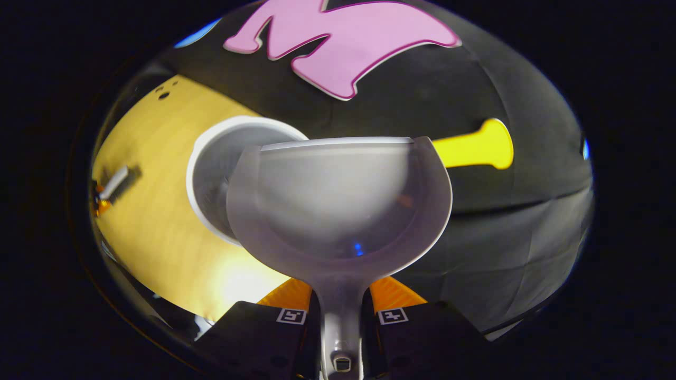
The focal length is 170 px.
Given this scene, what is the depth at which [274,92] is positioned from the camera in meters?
0.304

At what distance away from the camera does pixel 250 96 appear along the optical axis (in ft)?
1.117

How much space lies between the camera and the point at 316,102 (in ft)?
0.992

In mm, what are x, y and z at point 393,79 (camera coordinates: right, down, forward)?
(84, -202, 194)

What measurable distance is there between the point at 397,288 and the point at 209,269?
1.492 feet

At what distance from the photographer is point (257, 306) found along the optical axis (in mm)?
64

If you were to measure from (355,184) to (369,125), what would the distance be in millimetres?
219

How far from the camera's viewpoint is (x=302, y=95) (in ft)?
0.957

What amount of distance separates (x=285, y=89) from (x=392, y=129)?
0.814 ft

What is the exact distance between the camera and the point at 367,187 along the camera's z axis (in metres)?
0.169

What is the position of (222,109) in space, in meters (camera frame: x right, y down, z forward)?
(-0.374, -0.307, 0.376)

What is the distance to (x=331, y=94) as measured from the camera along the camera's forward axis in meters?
0.263

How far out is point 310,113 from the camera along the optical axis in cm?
34.5

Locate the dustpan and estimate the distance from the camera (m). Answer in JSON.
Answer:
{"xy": [338, 200], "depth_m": 0.168}

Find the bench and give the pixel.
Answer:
(153, 211)

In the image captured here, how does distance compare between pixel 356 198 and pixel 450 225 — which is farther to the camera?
pixel 450 225

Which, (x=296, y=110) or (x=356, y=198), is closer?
(x=356, y=198)

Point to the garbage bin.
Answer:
(216, 174)

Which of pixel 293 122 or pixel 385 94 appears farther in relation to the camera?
pixel 293 122

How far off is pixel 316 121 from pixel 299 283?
14.98 inches
